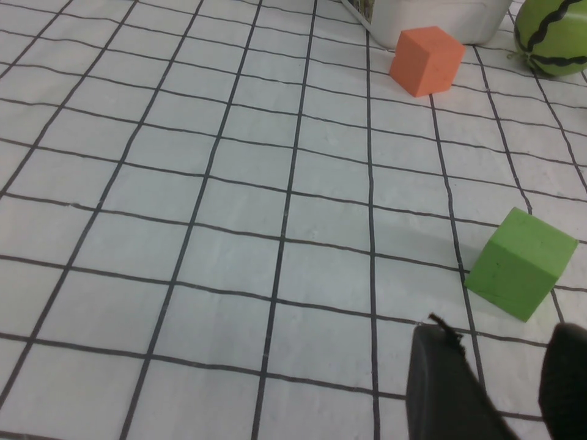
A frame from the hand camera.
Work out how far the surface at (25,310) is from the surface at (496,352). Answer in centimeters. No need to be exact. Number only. 22
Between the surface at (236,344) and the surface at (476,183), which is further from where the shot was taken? surface at (476,183)
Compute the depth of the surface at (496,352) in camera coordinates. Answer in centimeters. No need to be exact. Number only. 26
